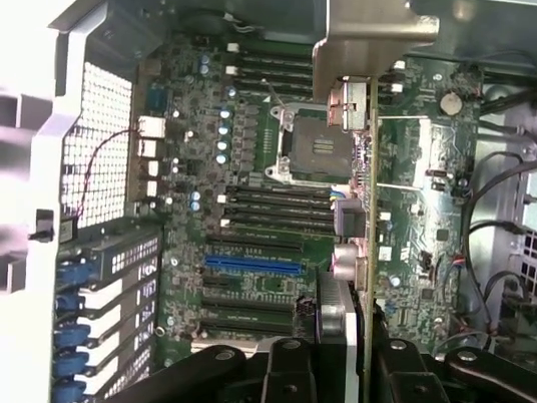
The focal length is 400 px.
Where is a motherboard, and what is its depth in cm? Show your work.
Location: (254, 178)
Opposite edges: (146, 198), (459, 213)
Apparent size = sqrt((459 - 146)^2 + (213 - 198)^2) = 313 px
True size ≈ 29.1 cm
Distance from the camera = focal length * true size / apparent size = 400 * 29.1 / 313 = 37.2 cm
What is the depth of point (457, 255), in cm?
37.6
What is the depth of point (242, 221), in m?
0.366
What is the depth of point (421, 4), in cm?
23.8
